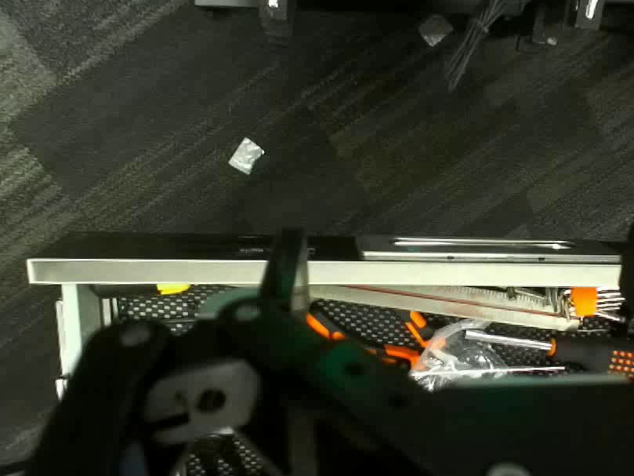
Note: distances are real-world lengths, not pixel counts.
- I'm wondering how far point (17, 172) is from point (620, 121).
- about 1.35 m
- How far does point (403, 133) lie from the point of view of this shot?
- about 1.28 m
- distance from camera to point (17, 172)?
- about 1.31 m
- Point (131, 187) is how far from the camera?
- about 1.30 m
